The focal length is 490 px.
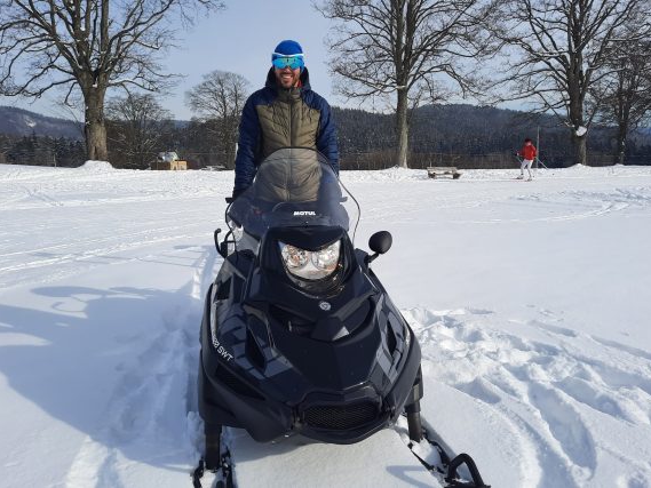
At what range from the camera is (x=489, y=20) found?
2336 cm

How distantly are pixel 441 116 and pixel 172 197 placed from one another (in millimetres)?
19407

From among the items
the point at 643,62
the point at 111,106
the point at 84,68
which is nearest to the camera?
the point at 84,68

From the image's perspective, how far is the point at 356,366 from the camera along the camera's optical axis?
2.05 metres

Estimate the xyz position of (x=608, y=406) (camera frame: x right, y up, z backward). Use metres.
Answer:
(1.57, -0.90, -2.73)

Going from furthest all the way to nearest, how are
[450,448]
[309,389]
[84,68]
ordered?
1. [84,68]
2. [450,448]
3. [309,389]

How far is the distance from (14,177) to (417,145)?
1868 inches

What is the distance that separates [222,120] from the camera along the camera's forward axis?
52.8 meters

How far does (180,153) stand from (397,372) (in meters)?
56.8

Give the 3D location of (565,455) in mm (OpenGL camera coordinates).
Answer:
(1146, -1010, -2347)

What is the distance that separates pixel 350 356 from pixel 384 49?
2482 centimetres

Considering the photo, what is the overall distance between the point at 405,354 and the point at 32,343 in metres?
2.95

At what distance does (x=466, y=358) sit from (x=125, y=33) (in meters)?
22.3

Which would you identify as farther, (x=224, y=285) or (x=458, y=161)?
(x=458, y=161)

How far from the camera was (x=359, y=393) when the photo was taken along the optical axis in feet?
6.56

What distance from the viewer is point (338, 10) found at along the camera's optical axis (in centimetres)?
2359

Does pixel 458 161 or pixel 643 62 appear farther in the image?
pixel 458 161

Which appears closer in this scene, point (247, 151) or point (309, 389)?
point (309, 389)

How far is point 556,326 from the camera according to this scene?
3907mm

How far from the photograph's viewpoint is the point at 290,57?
3460 mm

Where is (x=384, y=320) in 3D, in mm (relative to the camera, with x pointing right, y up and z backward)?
(283, -364, -2339)

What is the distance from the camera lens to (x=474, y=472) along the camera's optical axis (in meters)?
2.07

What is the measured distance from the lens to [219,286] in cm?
288
